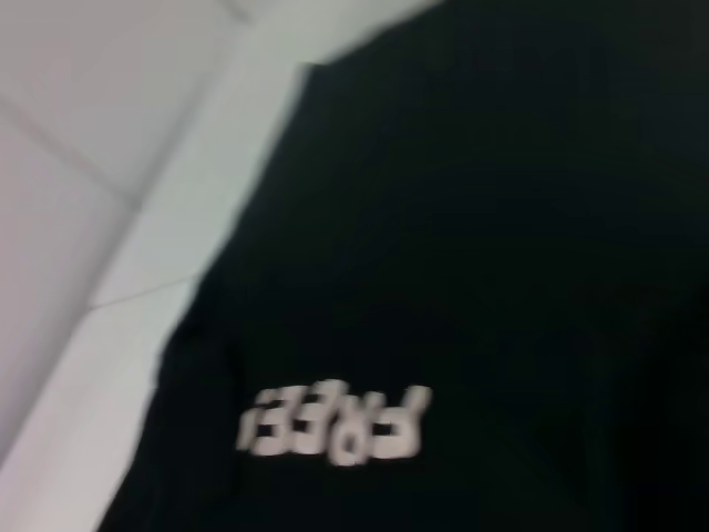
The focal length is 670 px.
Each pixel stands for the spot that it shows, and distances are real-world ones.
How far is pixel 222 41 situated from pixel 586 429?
1.014m

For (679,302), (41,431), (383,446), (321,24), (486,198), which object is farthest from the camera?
(321,24)

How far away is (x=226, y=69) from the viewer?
3.625ft

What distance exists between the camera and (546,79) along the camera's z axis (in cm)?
49.2

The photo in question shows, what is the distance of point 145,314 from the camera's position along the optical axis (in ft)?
2.484

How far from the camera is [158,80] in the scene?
3.484 ft

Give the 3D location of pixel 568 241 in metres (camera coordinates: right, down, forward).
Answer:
(0.119, -0.015, 0.385)

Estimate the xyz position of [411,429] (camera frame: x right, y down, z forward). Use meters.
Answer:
(0.029, 0.092, 0.383)

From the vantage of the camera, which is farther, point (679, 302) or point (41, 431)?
point (41, 431)

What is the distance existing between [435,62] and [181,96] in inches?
23.35

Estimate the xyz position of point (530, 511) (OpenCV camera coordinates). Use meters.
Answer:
(0.077, 0.111, 0.308)

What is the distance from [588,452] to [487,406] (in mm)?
63

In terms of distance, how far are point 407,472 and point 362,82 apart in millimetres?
460

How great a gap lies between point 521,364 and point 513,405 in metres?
0.024

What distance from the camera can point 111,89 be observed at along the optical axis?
1.005 meters

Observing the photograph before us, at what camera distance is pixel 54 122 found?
94.2 cm

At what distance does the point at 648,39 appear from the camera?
0.440m

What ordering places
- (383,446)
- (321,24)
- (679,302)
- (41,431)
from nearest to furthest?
(679,302) → (383,446) → (41,431) → (321,24)

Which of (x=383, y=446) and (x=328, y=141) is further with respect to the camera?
(x=328, y=141)

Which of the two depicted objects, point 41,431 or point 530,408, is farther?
point 41,431

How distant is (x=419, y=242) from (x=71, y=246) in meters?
0.644

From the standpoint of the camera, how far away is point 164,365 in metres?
0.612

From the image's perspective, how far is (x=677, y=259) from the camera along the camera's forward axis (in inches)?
12.97
